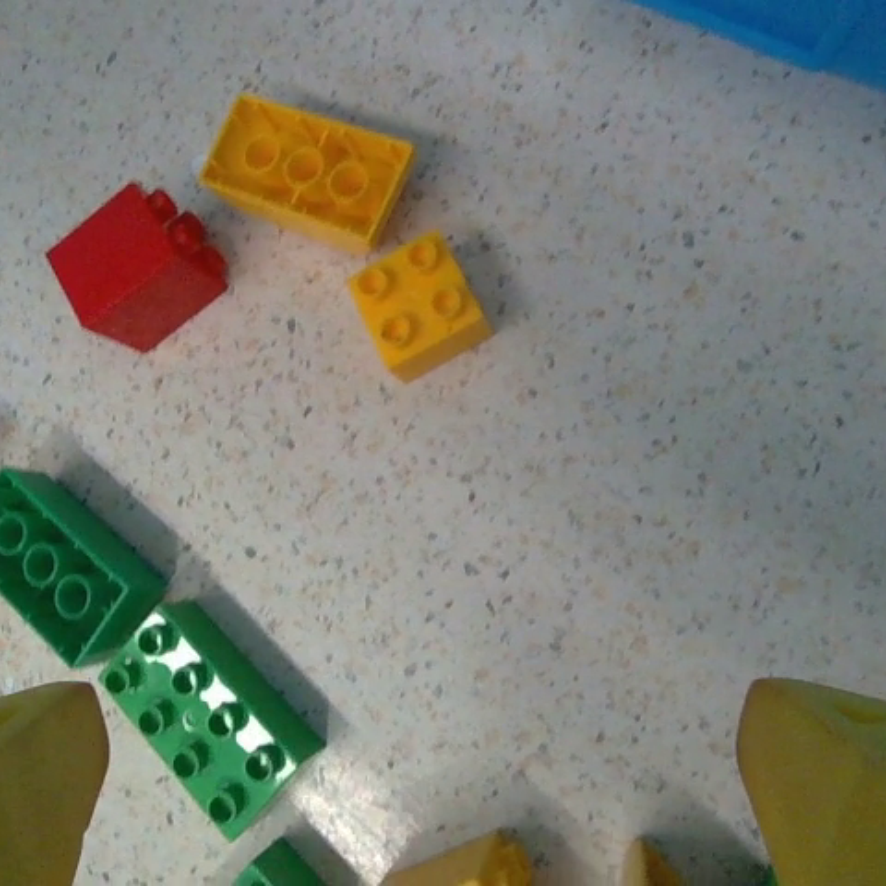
If the red cube at column 139, row 264 and the long yellow brick at column 307, row 170 were both pushed leftward across the camera's view, which of the long yellow brick at column 307, row 170 or the red cube at column 139, row 264 would be in the lead? -> the red cube
If your gaze crosses the photo side to side and lands on the red cube at column 139, row 264 earlier than the long yellow brick at column 307, row 170, which edge is it heading toward, right or left? -> right
